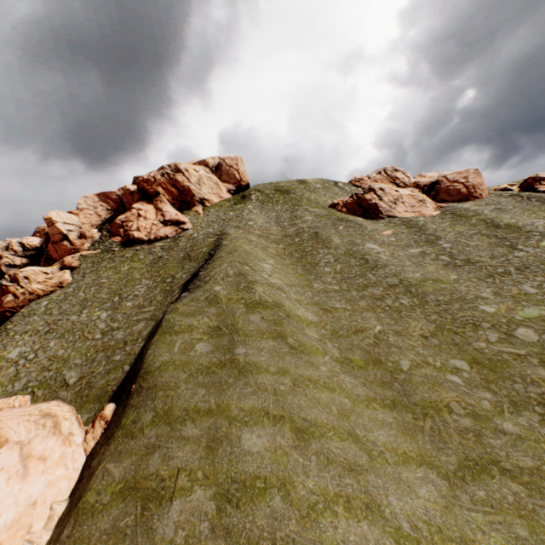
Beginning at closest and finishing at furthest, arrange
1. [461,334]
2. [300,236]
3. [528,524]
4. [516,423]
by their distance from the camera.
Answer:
[528,524]
[516,423]
[461,334]
[300,236]

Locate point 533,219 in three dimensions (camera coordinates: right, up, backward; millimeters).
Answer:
(31488, 6421, -32875)

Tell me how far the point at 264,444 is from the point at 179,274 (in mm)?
28817

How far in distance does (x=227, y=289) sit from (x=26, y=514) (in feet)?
54.0

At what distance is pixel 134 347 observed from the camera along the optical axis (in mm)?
26234

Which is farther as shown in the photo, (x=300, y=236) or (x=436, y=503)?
(x=300, y=236)

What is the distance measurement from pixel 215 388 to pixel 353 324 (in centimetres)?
1264

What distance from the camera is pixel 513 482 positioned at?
11883 millimetres

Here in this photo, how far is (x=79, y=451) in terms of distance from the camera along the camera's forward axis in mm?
15125

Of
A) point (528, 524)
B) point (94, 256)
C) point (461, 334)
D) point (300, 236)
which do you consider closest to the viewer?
point (528, 524)

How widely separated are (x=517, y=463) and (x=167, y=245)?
47873mm

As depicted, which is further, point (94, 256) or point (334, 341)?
point (94, 256)

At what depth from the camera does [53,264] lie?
2000 inches

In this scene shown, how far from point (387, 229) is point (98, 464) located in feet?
133

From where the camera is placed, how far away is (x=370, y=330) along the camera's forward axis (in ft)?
71.6

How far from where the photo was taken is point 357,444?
506 inches

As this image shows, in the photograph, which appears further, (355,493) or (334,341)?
(334,341)

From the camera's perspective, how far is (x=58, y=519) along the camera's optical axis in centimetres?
1184

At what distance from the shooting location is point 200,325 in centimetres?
2034

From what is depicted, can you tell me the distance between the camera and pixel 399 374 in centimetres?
1778

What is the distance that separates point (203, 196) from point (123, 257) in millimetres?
22182

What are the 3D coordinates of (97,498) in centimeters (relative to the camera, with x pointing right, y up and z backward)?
(-737, -952, -1147)

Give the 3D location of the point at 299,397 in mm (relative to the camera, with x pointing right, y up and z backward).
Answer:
(1464, -6810, -14875)
